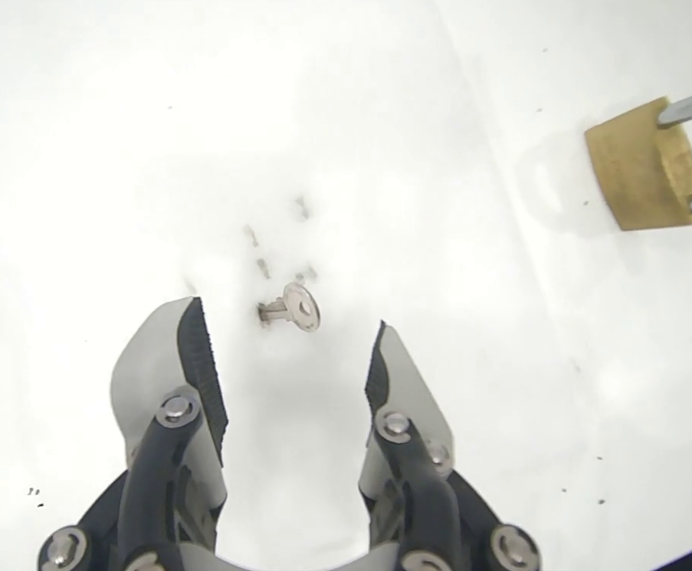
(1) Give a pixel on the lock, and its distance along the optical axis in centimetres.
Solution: (642, 174), 14.5cm
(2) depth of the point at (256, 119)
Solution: I'd say 15.3cm.
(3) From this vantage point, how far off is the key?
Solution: I'd say 15.4cm.
